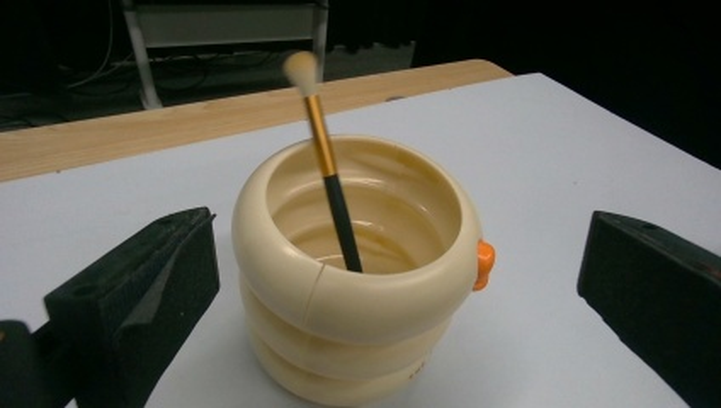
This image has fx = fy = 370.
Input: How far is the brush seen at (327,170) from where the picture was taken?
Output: 148 mm from the camera.
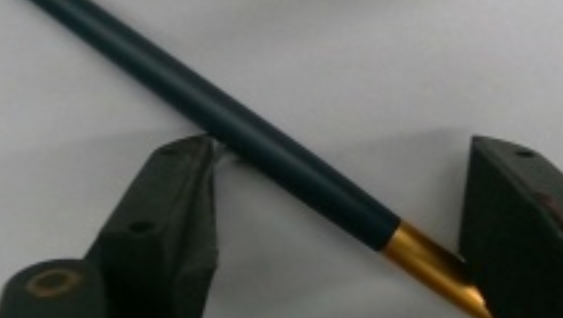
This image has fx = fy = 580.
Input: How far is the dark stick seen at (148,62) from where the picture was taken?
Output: 102 mm from the camera.
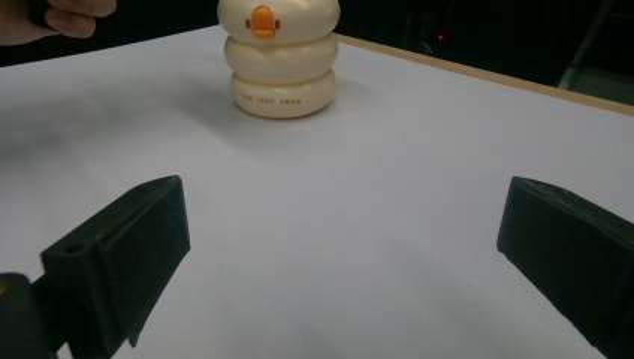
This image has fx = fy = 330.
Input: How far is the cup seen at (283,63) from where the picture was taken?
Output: 258 mm from the camera.
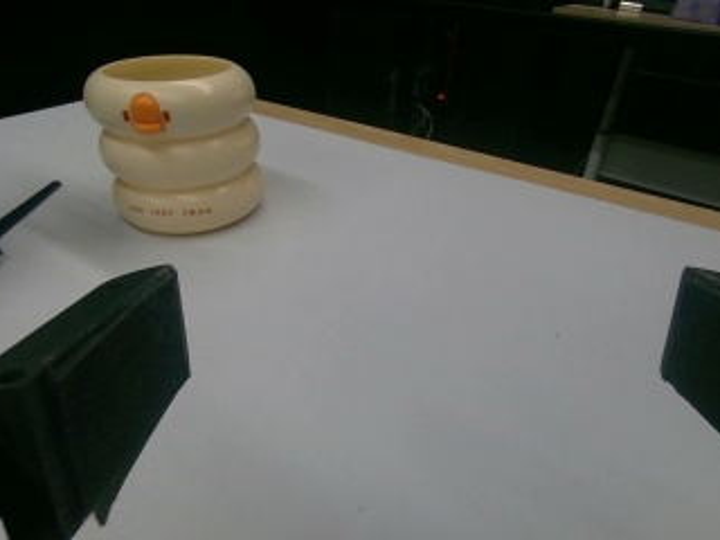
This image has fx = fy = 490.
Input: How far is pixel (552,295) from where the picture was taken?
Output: 280 mm from the camera.
